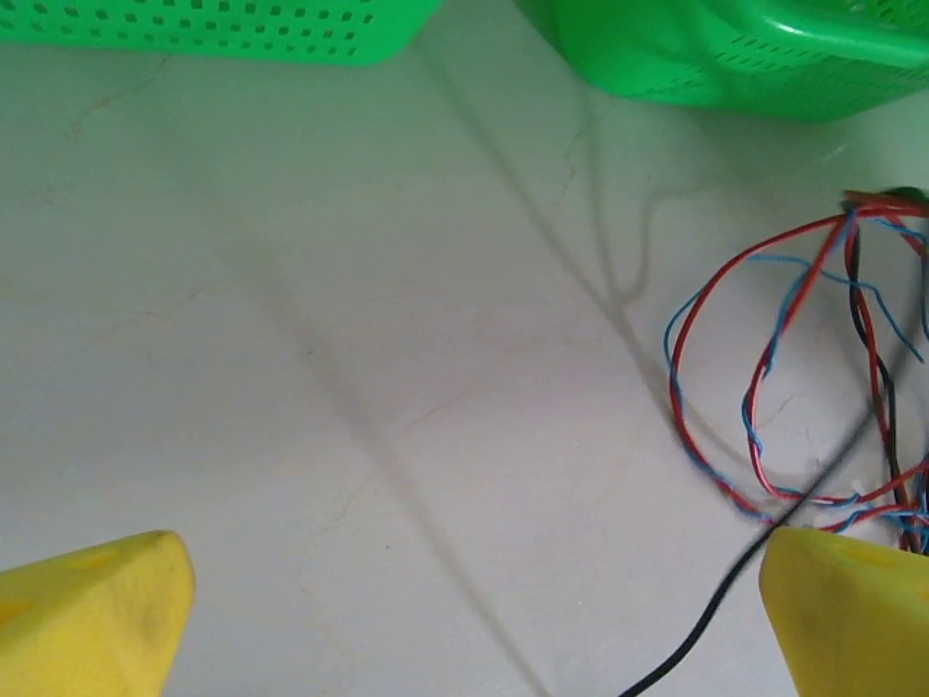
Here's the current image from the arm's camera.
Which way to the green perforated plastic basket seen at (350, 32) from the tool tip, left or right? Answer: left
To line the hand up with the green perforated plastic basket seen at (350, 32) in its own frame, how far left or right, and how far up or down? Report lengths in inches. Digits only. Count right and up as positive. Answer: (-1.7, 3.4)
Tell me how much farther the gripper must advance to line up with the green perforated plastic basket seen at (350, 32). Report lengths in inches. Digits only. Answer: 6.1
